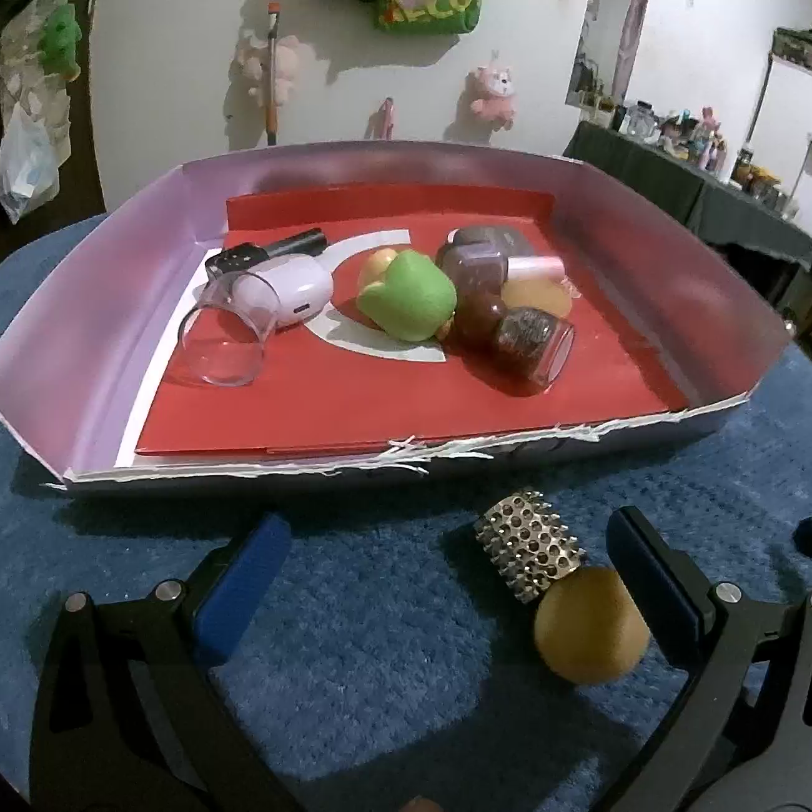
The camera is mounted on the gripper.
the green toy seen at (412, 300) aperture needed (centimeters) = 4
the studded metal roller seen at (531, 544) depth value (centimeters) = 10
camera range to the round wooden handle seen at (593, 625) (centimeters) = 9
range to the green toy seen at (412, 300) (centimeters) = 16
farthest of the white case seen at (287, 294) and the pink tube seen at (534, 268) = pink tube
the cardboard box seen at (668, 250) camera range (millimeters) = 193
